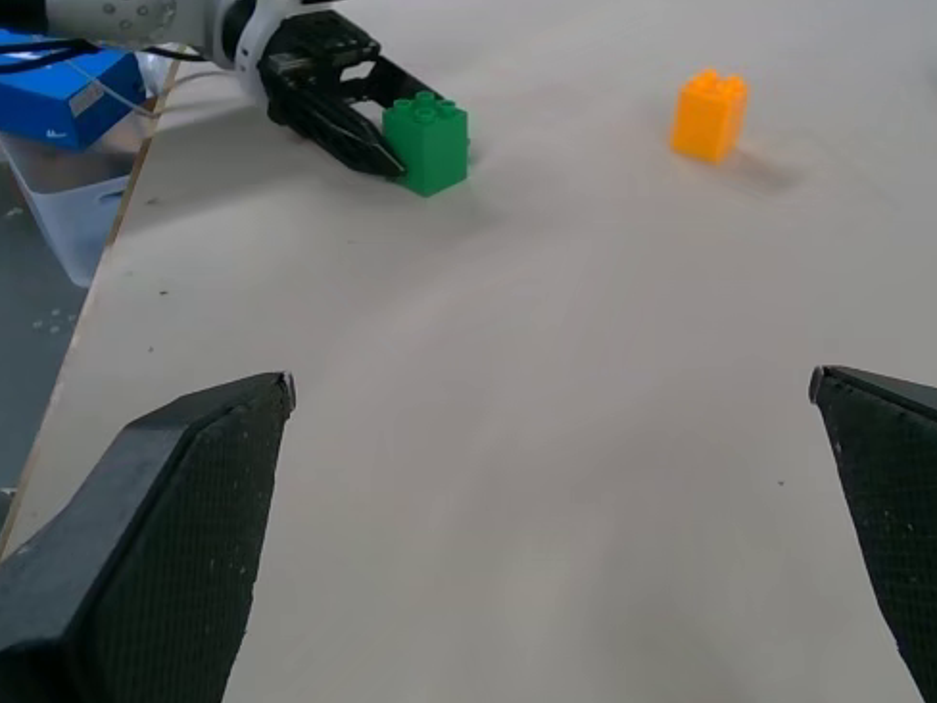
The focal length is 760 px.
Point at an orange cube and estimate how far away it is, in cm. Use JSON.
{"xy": [709, 106], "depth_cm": 42.9}
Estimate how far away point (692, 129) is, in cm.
44.0
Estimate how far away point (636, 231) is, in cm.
37.9
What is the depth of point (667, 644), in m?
0.207
